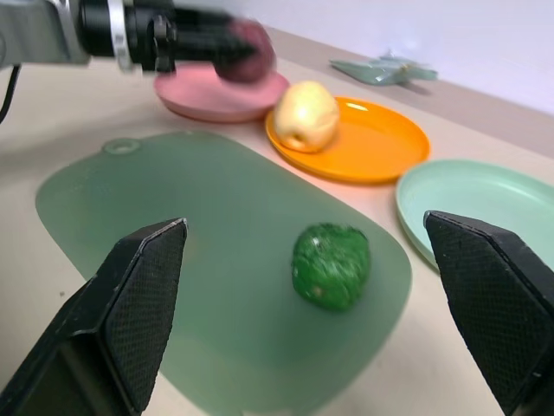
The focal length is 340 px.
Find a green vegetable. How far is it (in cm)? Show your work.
Location: (330, 264)
Edge pixels: (324, 308), (336, 224)
Size in the image = sqrt((336 - 324)^2 + (308 - 224)^2) = 85 px
Actual size ≈ 5.6 cm
Distance = focal length * actual size / size in the image = 340 * 5.6 / 85 = 22.4 cm
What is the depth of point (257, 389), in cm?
19.1
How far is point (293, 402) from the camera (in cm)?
18.7
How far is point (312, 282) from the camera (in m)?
0.21
